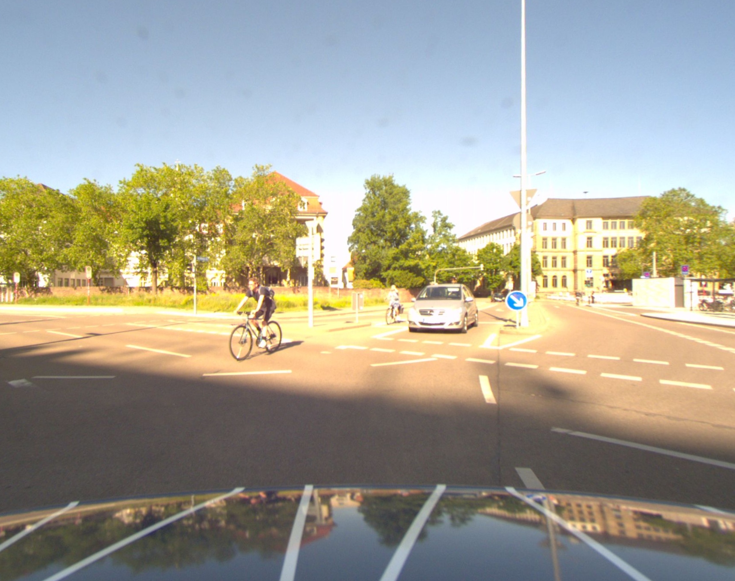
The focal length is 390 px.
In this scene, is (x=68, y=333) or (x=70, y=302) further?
(x=70, y=302)

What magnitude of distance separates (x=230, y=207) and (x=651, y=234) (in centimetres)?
8011

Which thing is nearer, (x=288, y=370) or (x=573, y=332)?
(x=288, y=370)

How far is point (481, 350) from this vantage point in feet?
32.4

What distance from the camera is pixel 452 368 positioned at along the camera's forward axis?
25.5ft

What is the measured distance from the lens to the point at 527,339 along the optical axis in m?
12.1

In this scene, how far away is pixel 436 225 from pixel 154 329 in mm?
59085

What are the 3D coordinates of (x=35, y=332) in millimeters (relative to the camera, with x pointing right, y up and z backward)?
(-12612, -1595, -13041)

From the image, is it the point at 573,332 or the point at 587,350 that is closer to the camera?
the point at 587,350

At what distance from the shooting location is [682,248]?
7919cm

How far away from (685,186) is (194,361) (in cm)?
9815

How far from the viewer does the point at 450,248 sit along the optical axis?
66.4m

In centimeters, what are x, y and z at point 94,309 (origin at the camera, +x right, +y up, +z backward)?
(-2012, -140, -2596)

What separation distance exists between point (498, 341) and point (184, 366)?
8406 millimetres

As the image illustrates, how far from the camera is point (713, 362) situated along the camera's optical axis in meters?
9.01

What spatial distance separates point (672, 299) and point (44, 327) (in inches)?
1915

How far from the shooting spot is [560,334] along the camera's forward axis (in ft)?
44.1

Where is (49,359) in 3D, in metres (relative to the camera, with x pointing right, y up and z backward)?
(-7.55, -1.63, -8.20)

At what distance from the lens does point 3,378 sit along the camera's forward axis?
6.42 meters

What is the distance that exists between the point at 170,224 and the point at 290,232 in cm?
2080

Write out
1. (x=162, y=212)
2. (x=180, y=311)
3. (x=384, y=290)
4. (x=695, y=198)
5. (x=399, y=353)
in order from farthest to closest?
(x=695, y=198)
(x=384, y=290)
(x=162, y=212)
(x=180, y=311)
(x=399, y=353)

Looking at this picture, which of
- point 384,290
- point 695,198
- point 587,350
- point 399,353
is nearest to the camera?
point 399,353

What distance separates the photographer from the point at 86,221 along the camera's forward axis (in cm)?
4691
